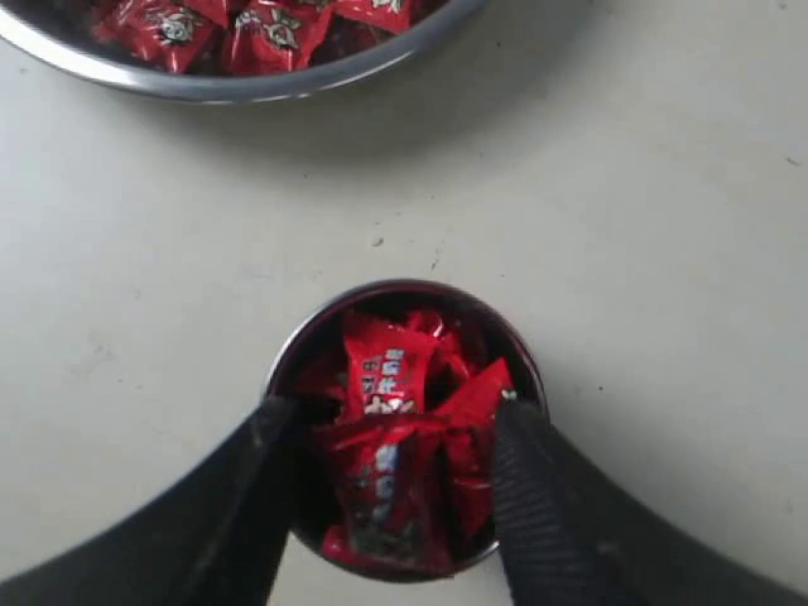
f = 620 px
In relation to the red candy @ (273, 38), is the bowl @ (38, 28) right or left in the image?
left
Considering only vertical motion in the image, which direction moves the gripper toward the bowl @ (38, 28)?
up
